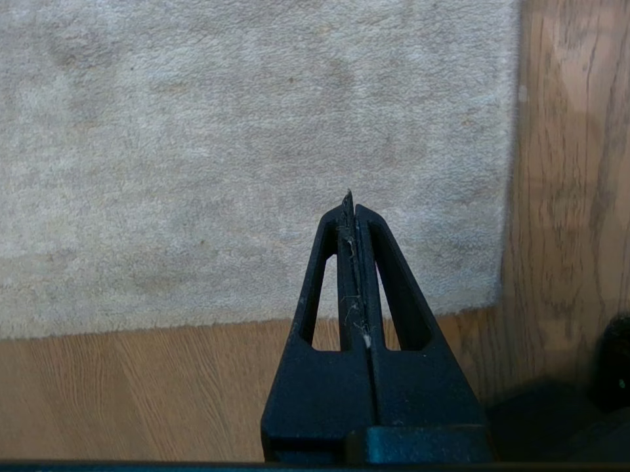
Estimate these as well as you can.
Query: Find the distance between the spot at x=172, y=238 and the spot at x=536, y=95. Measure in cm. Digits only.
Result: 42.4
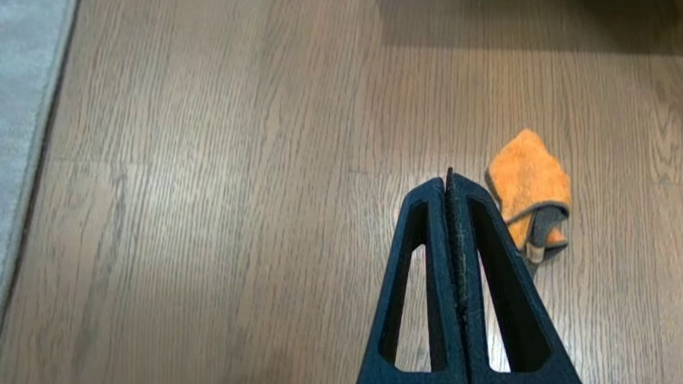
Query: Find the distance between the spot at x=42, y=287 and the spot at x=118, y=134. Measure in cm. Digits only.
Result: 21.0
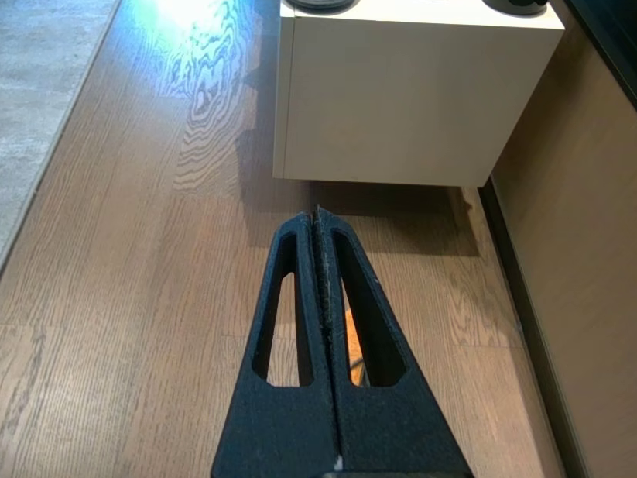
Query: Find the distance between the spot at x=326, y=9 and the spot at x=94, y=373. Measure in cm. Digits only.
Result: 62.6
